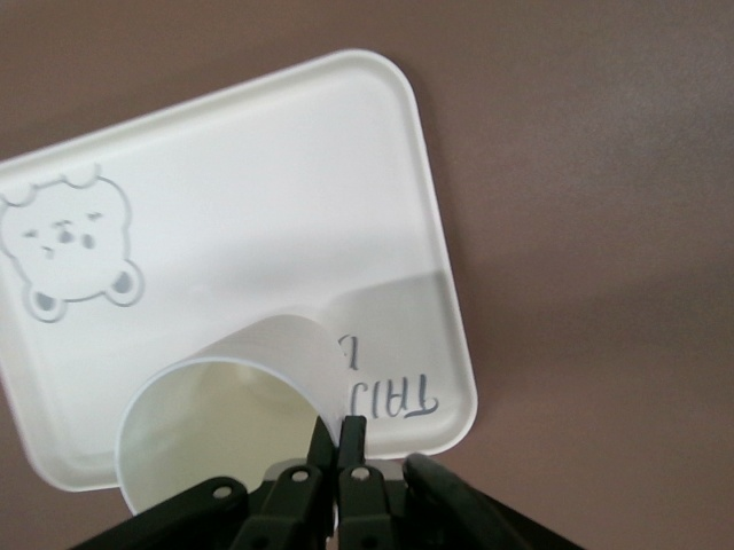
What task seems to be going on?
The gripper seems to be picking up a cup from a tray or placing it there.

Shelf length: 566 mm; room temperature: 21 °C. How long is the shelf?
566 mm

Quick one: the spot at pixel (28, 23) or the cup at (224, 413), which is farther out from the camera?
the spot at pixel (28, 23)

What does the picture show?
A black gripper holds a white cup over a white tray with a bear drawing, on a brown surface.

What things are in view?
Cup, tray, gripper, brown surface

